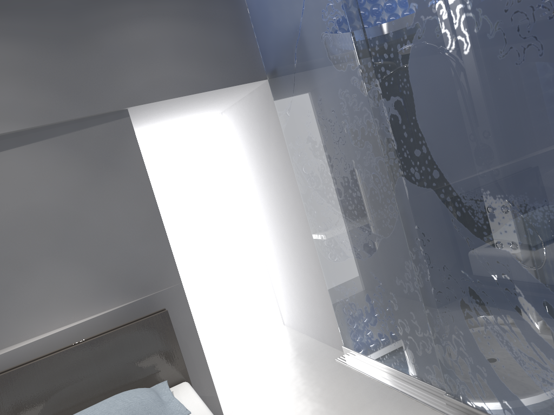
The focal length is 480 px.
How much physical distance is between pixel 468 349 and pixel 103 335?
72.3 inches

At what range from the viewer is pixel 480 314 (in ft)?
6.74

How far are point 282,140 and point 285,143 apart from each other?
5cm

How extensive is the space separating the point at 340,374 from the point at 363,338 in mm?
298

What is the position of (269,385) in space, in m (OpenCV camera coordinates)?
(-0.05, 1.22, 3.29)

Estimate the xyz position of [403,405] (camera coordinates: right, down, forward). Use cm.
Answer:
(69, 107, 259)

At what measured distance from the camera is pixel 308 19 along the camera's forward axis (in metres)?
2.58

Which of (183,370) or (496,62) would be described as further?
(183,370)

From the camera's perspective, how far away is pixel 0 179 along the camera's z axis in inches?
101

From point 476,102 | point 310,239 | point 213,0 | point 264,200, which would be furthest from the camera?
point 264,200

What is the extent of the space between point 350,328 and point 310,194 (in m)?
0.94

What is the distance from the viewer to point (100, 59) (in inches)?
109

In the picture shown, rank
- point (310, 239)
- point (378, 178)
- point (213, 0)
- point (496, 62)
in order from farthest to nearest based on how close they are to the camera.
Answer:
1. point (310, 239)
2. point (213, 0)
3. point (378, 178)
4. point (496, 62)

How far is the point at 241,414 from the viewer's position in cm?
300

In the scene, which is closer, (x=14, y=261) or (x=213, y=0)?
(x=14, y=261)

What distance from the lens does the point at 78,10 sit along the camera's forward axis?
2730mm

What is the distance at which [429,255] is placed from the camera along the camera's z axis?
2234mm

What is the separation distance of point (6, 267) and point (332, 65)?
2.04 meters

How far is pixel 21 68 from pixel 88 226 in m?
0.92

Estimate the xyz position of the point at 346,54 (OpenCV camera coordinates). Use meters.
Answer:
(0.35, -0.76, 2.38)

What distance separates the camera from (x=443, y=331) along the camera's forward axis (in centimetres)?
231

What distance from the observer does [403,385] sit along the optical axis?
2.79 metres

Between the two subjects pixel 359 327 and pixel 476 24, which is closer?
pixel 476 24
